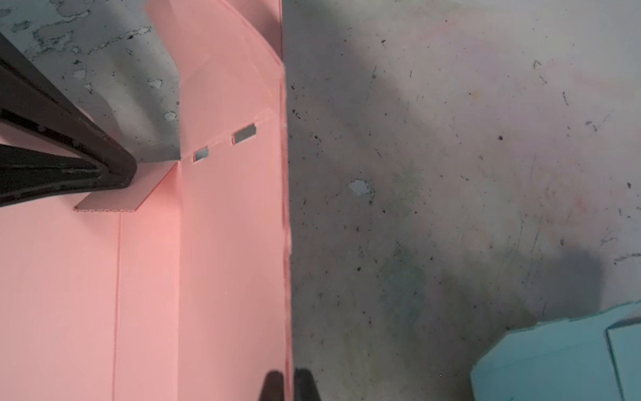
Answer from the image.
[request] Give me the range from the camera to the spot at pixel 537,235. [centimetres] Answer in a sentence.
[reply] The distance from the camera to the spot at pixel 537,235 is 25.6 cm.
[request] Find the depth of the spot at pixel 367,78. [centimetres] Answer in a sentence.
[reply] Along the camera's viewing axis, the spot at pixel 367,78 is 25.1 cm out.
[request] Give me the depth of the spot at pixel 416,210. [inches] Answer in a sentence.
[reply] The z-distance from the camera to the spot at pixel 416,210 is 9.6 in.
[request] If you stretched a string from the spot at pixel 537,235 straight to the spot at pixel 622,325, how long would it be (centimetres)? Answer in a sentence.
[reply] The distance separating the spot at pixel 537,235 and the spot at pixel 622,325 is roughly 7.3 cm.
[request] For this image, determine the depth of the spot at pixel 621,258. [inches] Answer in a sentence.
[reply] The z-distance from the camera to the spot at pixel 621,258 is 10.4 in.
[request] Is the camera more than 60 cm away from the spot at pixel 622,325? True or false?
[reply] False
